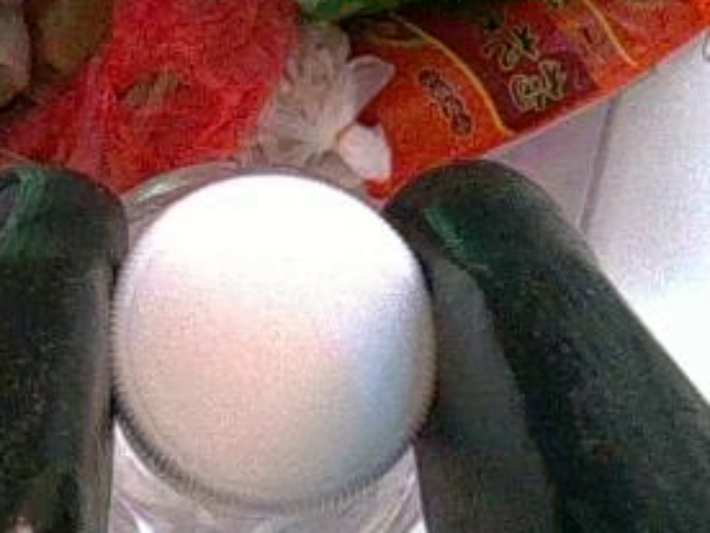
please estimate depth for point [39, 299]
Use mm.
Somewhere near 77 mm.

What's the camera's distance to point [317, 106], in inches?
Approximately 17.8 in.

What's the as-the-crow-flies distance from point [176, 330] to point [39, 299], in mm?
Best guess: 12 mm.

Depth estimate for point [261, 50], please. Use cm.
It's 42.8 cm away.

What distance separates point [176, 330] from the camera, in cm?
Maybe 8.4 cm.

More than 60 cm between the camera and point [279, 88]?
no

